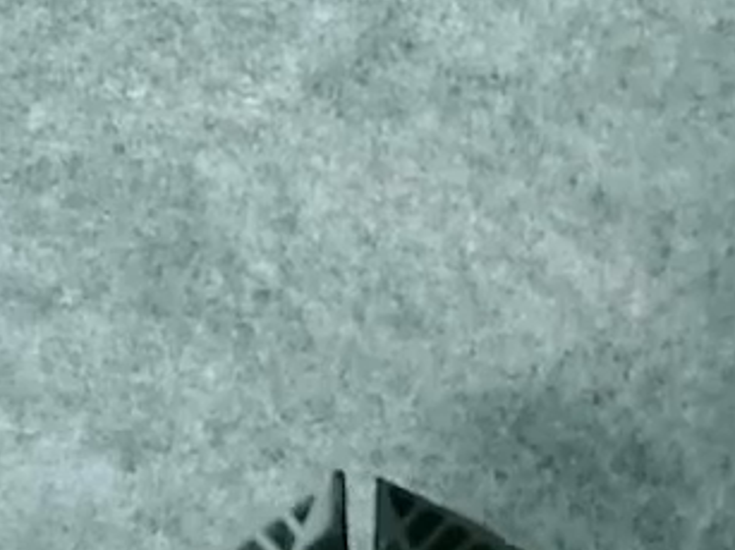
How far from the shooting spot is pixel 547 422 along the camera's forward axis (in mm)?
163

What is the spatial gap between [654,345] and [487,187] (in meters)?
0.036

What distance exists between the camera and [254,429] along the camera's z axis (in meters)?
0.164

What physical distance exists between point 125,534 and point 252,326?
0.117ft

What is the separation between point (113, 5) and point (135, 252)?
0.038m

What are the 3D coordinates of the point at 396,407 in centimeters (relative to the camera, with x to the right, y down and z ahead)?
(0.4, 2.0, 16.3)

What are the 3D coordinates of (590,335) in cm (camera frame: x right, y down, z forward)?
(3.4, 0.9, 16.4)

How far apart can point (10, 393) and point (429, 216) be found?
0.068 meters

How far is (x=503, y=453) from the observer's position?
16.2 cm

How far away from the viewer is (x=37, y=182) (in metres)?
0.169

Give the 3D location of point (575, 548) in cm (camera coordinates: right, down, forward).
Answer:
(3.1, 4.2, 16.1)

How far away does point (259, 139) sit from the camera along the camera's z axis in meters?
0.168

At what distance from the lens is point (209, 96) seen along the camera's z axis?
6.66 inches

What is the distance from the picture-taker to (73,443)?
0.538 ft

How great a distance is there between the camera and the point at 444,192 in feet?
0.547

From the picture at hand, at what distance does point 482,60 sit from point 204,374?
2.54 inches

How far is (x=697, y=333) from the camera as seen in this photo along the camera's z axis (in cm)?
16.4

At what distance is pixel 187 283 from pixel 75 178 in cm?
2.3
